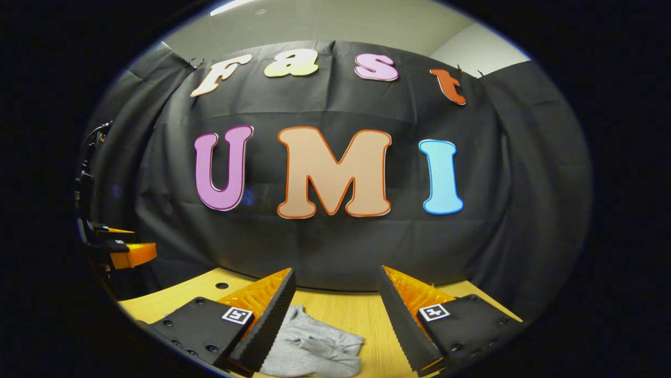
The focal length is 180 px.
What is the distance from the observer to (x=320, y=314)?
1.332 ft

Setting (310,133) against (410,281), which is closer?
(410,281)

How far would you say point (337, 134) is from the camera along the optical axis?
0.549m

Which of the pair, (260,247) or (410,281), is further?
(260,247)

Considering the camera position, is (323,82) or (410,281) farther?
(323,82)

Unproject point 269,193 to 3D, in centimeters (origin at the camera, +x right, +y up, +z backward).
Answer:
(-20.8, -1.3, -52.7)

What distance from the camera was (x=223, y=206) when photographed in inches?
20.13

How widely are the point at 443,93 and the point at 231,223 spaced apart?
1.110 m

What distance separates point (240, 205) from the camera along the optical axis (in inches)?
20.56

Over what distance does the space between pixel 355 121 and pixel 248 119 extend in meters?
0.384

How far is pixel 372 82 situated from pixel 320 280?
88.5 cm

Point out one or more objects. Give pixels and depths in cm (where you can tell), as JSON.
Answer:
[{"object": "black cloth wall", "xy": [334, 251], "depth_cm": 52.2}, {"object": "pale room wall", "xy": [324, 20]}]

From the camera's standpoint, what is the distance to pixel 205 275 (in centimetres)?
51.5

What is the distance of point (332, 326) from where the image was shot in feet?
1.126

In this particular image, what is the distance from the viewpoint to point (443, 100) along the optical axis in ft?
1.970

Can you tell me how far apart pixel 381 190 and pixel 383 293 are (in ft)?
1.491

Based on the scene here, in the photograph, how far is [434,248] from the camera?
19.93 inches

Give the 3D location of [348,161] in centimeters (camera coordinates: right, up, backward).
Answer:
(4.1, 9.8, -54.1)
